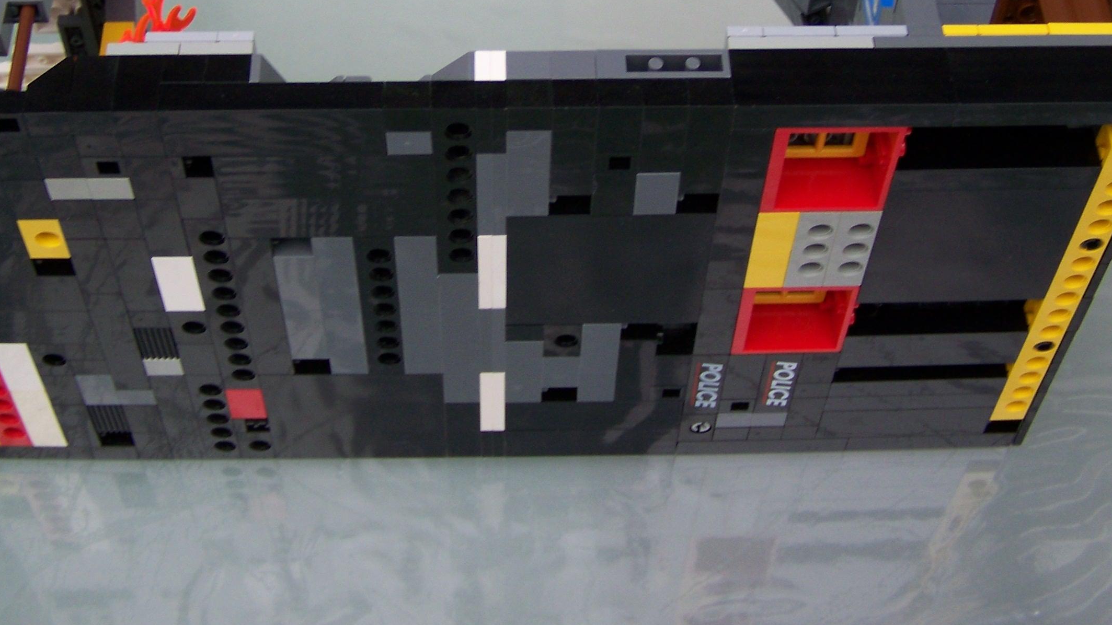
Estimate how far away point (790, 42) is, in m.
0.38
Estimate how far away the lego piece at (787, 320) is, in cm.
45.7
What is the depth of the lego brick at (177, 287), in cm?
42.4
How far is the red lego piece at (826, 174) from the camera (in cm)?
40.6
